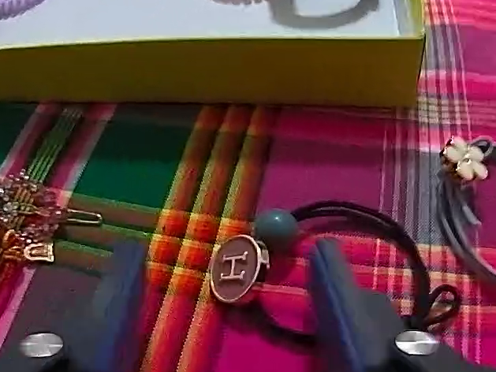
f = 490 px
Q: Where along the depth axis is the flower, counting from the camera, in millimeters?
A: 136
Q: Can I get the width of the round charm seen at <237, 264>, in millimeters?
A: 20
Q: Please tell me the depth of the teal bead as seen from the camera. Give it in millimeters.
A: 137
